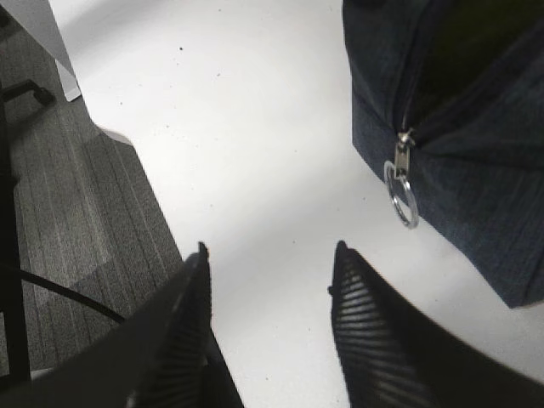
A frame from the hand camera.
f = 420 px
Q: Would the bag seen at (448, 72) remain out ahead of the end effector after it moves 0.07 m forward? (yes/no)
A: no
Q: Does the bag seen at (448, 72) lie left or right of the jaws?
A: right
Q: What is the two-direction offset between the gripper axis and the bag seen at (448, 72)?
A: right: 0.061 m / up: 0.050 m
